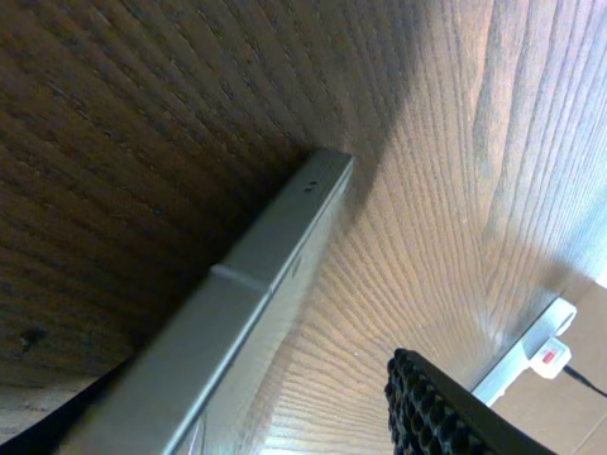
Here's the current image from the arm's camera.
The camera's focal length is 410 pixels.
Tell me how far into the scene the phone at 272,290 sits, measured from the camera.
57 millimeters

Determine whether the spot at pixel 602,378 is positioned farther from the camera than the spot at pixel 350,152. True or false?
True

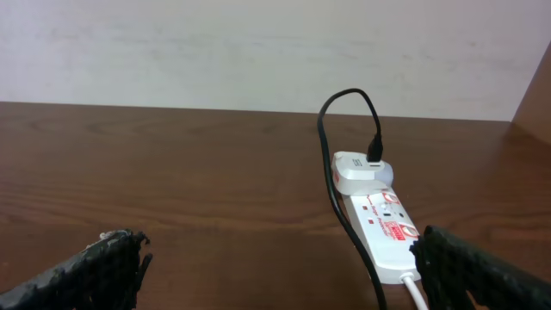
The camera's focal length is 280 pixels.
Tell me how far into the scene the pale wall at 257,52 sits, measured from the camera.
556 millimeters

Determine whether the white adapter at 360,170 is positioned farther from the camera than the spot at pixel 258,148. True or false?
False

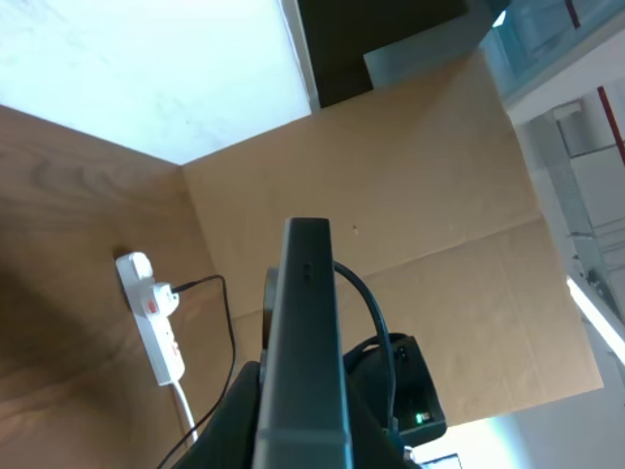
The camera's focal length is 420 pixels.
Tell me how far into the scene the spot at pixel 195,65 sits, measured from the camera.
578 millimeters

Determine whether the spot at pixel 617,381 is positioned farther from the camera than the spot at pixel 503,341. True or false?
True

